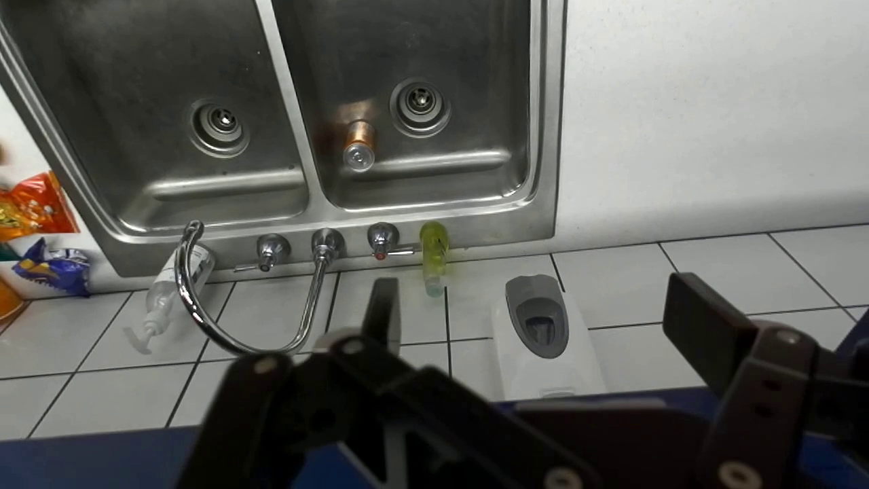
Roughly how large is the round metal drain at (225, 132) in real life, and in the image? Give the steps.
Physical size ~ 10.9 cm
Opposite edges: (188, 124), (248, 137)
Size in pixels = sqrt((248 - 188)**2 + (137 - 124)**2) = 61 px
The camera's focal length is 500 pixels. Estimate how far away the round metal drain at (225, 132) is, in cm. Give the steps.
Depth = focal length * physical size / size in pixels = 500 * 10.9 / 61 = 89.3 cm
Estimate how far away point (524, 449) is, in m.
0.076
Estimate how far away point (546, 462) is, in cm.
7.4
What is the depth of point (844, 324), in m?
0.727
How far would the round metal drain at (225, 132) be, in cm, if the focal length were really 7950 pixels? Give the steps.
Depth = focal length * physical size / size in pixels = 7950 * 10.9 / 61 = 1420.6 cm
